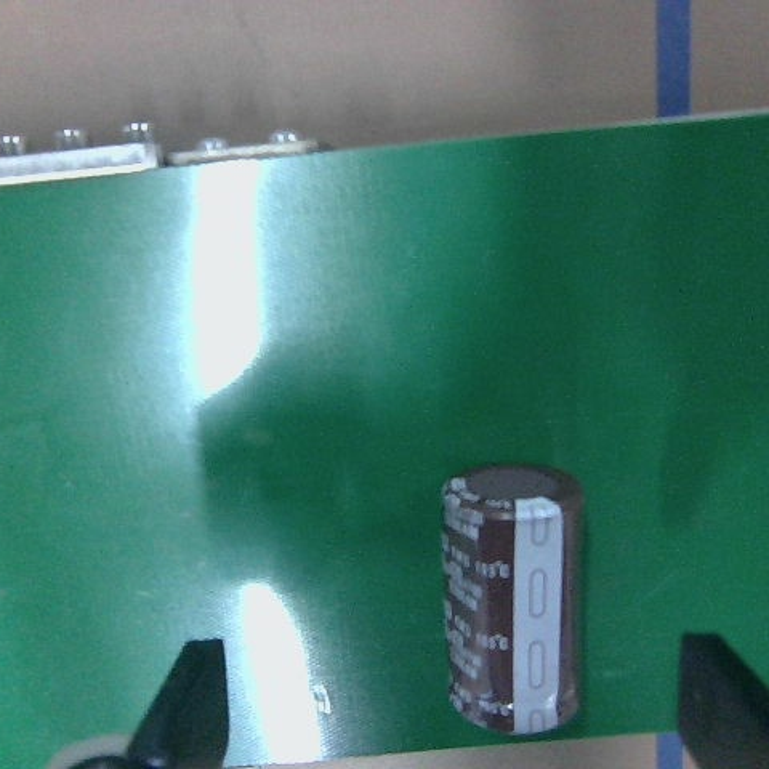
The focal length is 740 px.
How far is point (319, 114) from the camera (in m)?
0.218
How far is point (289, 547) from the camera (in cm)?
18.1
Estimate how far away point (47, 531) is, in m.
0.179
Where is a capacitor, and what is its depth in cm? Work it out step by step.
Pixel: (515, 527)
Endpoints: (512, 465), (512, 732)
Span in the image = 732 − 465 = 267 px
Real span ≈ 6.2 cm
Distance from the camera = focal length × real span / span in the image = 740 × 6.2 / 267 = 17.2 cm
